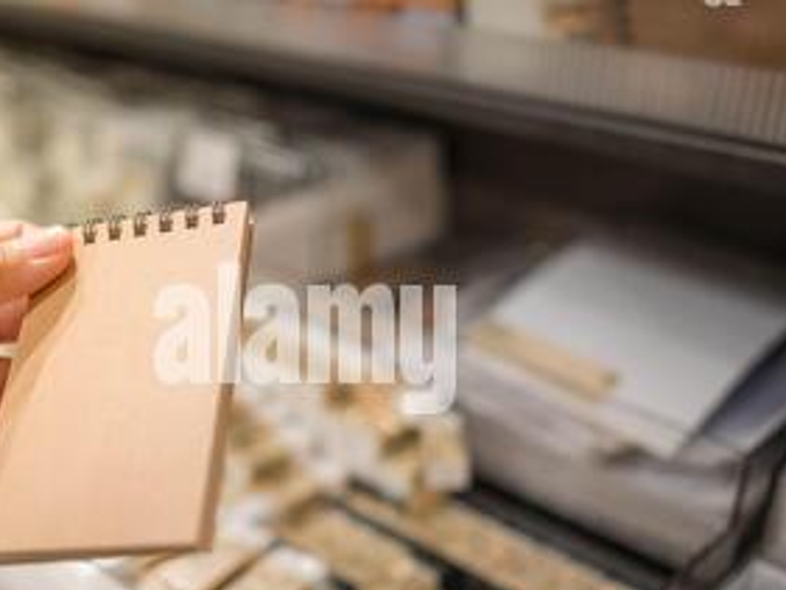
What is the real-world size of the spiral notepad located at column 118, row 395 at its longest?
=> roughly 5.3 inches
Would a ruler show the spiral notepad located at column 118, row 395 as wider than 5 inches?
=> no
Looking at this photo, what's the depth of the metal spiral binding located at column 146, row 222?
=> roughly 21.7 inches
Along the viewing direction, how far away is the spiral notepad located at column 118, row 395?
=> roughly 20.3 inches
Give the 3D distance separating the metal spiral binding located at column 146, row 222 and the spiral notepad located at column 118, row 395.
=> roughly 3.0 inches
